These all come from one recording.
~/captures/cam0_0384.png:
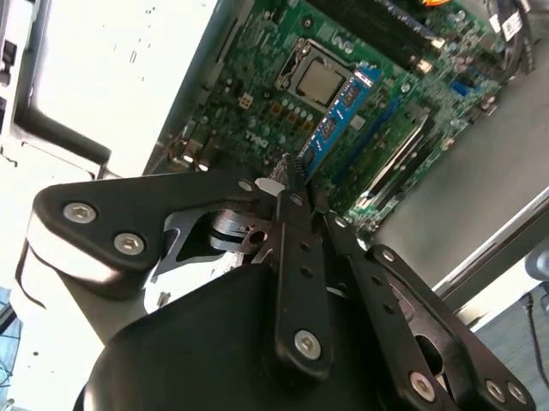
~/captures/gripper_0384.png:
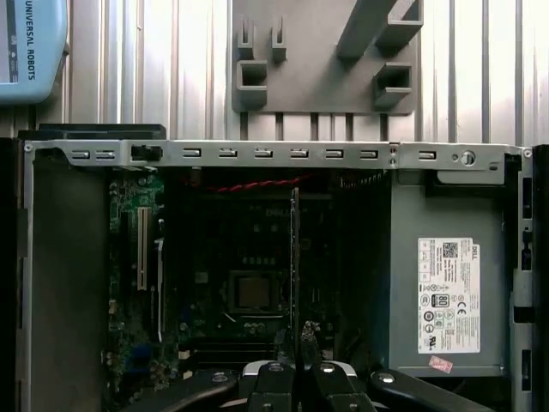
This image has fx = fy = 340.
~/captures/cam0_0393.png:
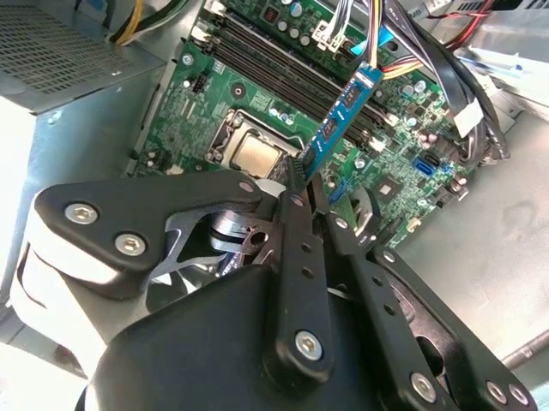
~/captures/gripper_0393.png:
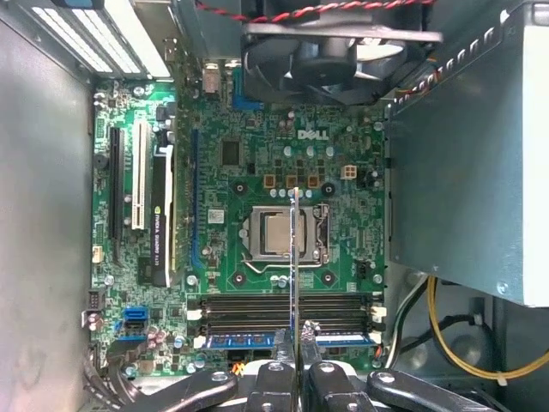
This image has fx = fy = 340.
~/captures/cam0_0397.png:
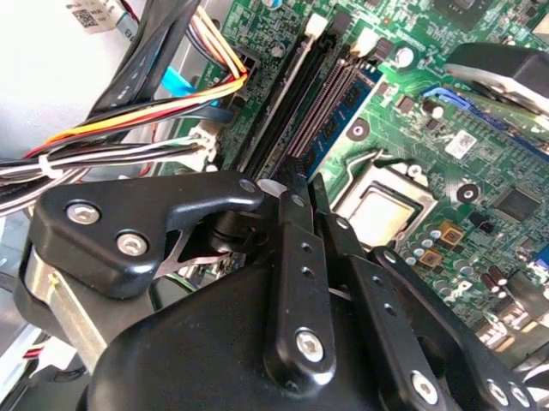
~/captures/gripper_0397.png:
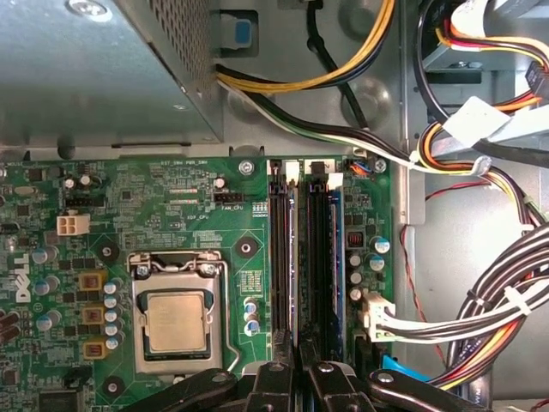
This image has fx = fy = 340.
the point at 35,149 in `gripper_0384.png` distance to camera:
21.3 centimetres.
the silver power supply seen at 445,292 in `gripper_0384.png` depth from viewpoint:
22.8 centimetres.
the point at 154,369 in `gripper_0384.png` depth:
36.1 centimetres.
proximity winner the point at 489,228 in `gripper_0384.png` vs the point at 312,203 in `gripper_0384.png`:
The point at 489,228 in `gripper_0384.png`.
